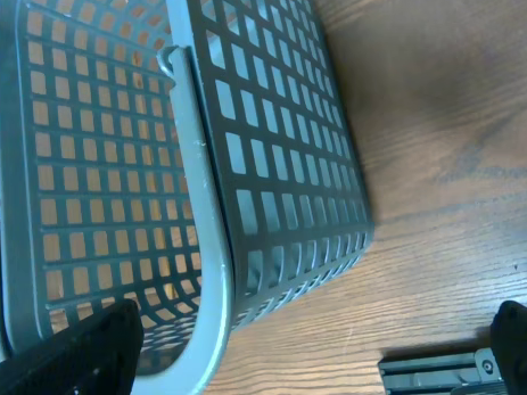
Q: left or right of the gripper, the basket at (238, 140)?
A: Left
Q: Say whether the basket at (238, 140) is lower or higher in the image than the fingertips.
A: Higher
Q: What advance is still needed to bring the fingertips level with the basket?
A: 12.1 cm
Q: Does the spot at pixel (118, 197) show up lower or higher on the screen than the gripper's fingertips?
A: Higher
